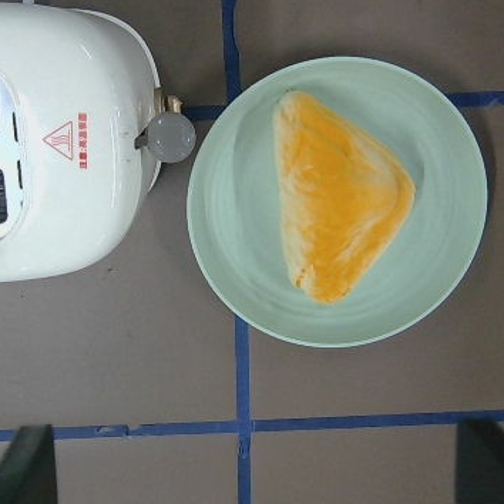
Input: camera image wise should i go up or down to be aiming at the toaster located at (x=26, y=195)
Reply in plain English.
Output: Up, in its own frame.
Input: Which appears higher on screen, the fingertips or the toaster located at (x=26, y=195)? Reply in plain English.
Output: The toaster located at (x=26, y=195) is higher in the picture.
